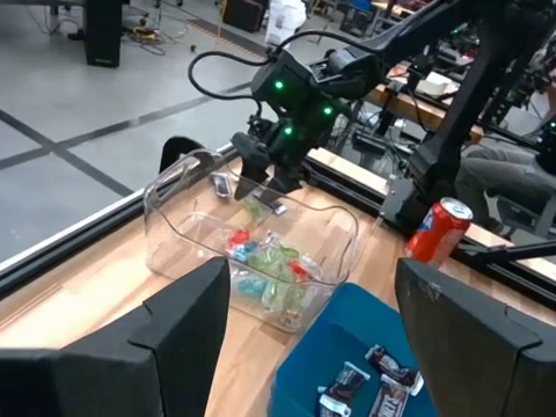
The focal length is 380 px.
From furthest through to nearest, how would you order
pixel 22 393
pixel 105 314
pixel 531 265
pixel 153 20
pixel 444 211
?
pixel 153 20
pixel 531 265
pixel 444 211
pixel 105 314
pixel 22 393

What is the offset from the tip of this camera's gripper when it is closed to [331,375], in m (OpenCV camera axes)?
(0.051, 0.174, 0.322)

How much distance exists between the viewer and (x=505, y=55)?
528 mm

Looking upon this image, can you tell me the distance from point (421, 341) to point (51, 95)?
2.971 meters

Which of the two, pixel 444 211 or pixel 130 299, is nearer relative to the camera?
pixel 130 299

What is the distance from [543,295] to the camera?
26.32 inches

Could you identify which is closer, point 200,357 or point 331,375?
point 200,357

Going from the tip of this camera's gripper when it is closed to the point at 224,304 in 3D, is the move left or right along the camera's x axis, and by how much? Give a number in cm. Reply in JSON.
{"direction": "left", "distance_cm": 2.5}

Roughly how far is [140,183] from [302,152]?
5.399 feet

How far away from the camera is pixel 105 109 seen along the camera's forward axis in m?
2.566

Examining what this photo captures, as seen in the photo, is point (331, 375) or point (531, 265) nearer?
point (331, 375)

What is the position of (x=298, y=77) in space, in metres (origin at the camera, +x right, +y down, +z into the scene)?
(0.028, -0.179, 0.512)

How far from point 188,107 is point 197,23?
255.4 centimetres

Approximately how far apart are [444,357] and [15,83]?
10.147 feet

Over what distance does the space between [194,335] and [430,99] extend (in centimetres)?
181.9

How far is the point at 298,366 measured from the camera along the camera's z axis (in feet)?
1.395

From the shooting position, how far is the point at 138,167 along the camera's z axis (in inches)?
83.96

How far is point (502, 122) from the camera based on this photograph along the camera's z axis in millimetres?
1820

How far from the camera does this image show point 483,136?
1.681 meters

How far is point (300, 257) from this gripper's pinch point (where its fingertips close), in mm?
470

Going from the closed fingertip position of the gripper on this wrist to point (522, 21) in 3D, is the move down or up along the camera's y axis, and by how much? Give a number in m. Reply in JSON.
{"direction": "up", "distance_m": 0.268}

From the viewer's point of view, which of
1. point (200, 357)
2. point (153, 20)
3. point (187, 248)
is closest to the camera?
point (200, 357)

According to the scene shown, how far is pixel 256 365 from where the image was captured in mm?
417

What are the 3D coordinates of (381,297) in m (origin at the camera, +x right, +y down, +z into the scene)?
(0.157, 0.134, 0.565)

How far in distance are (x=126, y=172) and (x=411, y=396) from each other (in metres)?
1.957

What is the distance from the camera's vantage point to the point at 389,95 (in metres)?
1.644

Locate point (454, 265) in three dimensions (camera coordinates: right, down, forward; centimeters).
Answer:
(32.8, 10.6, 68.8)
